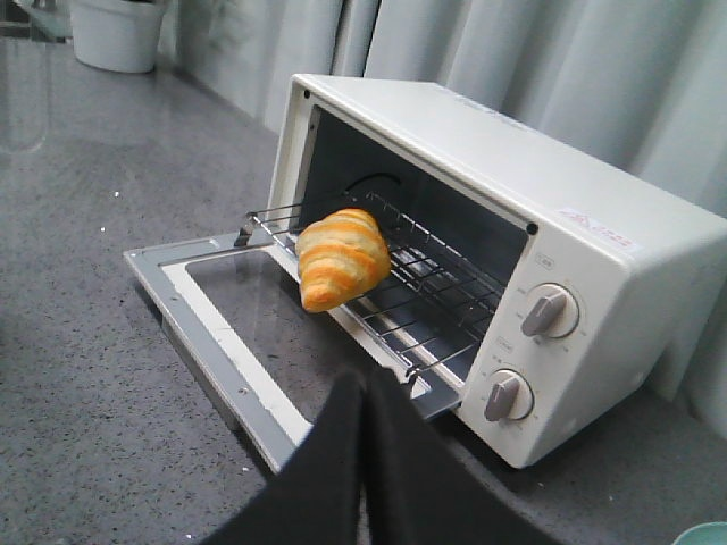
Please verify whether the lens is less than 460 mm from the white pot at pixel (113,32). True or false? False.
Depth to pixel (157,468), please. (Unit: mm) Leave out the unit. 361
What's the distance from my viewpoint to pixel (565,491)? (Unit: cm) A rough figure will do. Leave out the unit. 44
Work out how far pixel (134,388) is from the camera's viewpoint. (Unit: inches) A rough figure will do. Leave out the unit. 16
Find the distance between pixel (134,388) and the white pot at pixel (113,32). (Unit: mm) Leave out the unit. 827
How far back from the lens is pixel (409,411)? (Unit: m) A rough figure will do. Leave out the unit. 0.09
